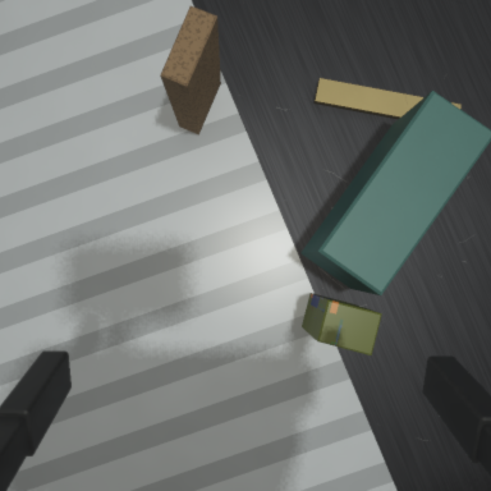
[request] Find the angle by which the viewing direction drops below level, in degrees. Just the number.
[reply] 87
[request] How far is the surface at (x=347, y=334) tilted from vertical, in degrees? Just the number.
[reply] 90
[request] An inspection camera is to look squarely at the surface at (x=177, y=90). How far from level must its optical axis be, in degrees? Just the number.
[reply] 0
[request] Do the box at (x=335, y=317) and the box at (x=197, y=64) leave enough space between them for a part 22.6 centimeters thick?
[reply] no
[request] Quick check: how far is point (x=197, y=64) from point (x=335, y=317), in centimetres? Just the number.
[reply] 13.5
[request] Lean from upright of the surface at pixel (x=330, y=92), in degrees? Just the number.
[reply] 90
